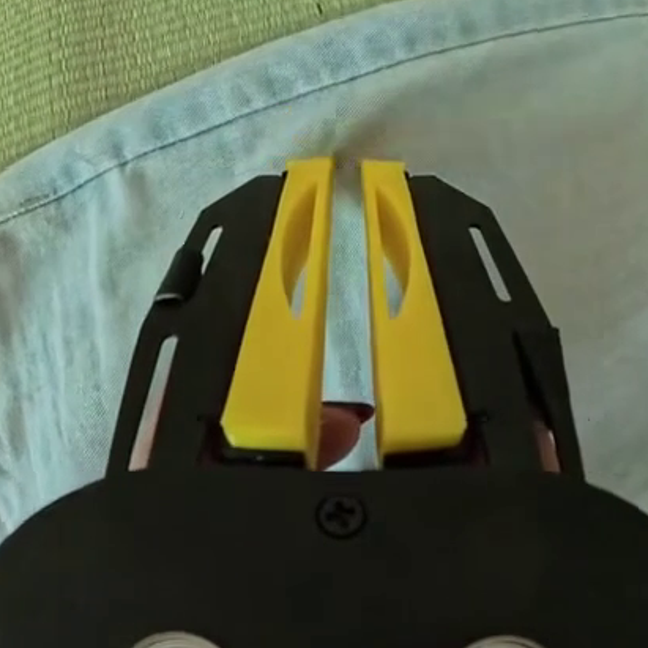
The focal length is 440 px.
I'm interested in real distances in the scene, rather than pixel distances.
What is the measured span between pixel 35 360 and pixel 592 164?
0.950 ft

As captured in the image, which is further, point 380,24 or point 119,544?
point 380,24

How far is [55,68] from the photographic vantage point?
190 millimetres

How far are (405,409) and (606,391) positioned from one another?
0.578 feet

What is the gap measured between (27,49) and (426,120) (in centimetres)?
23.2

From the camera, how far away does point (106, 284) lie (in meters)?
0.19

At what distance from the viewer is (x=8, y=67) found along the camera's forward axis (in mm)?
190

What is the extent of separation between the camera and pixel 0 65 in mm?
191

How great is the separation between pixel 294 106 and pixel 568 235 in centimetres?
14.5

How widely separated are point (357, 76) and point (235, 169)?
7.2 cm

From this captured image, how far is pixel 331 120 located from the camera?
184mm

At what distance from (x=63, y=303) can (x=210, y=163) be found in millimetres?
96

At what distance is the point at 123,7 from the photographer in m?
0.19

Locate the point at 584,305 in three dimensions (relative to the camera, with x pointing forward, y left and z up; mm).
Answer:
(194, -124, 2)

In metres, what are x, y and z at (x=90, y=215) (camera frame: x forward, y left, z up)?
(0.186, 0.109, 0.044)

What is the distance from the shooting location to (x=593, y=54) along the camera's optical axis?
183 millimetres

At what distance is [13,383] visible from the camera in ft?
0.63

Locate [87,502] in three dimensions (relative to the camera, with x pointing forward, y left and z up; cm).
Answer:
(5.8, 3.3, -2.8)

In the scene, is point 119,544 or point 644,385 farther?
point 644,385

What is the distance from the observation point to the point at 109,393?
0.629 ft
